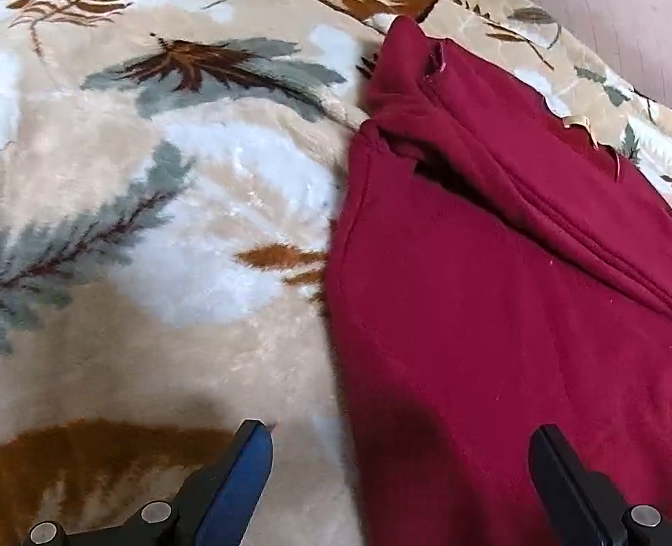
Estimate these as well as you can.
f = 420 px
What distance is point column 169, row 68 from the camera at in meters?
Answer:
around 0.239m
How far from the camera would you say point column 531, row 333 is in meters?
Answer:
around 0.207m
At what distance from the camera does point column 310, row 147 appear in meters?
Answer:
around 0.225m
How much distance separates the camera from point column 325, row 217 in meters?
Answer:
around 0.212m
